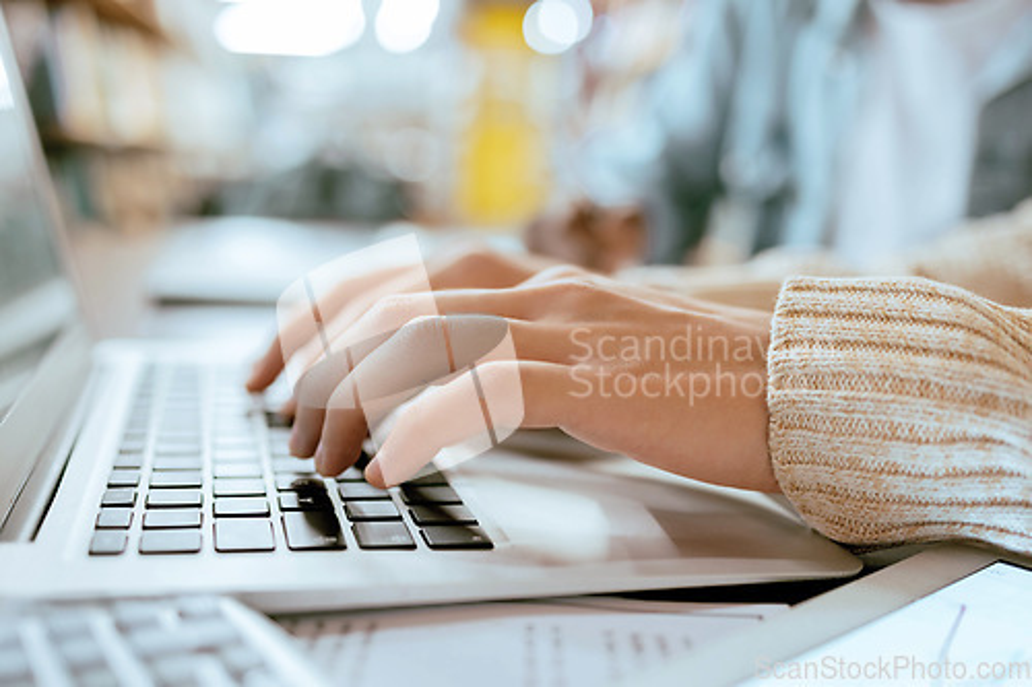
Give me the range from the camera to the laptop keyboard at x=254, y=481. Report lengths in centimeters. 31.7 cm
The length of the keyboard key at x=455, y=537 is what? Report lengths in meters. 0.018 m
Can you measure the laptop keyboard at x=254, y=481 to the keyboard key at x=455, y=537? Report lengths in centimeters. 6.6 cm
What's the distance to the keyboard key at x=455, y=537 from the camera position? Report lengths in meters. 0.285 m
